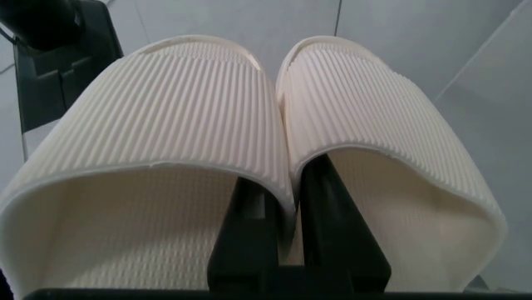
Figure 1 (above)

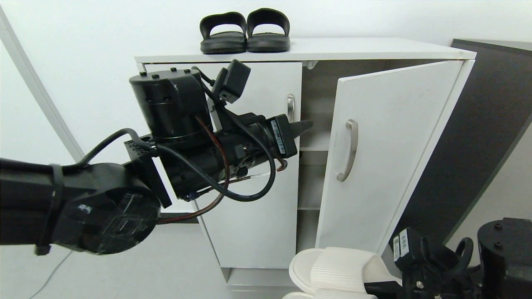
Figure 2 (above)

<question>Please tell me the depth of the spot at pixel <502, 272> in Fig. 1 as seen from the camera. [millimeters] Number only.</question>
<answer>287</answer>
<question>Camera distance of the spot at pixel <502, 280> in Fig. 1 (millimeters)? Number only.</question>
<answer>290</answer>
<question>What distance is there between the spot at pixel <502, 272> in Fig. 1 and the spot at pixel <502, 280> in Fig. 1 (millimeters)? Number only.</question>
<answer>10</answer>
